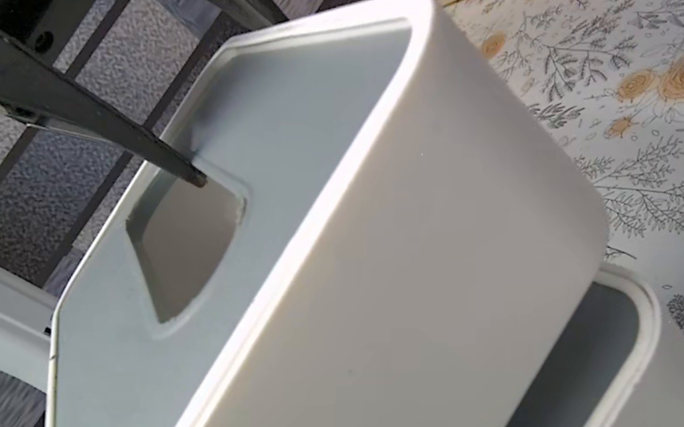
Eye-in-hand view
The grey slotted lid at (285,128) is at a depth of 5 inches.
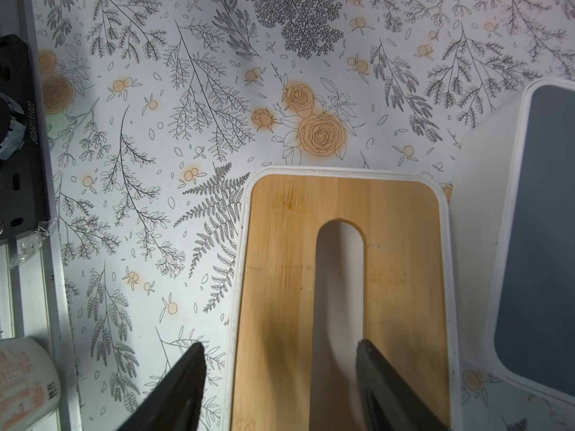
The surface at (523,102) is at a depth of 6 inches.
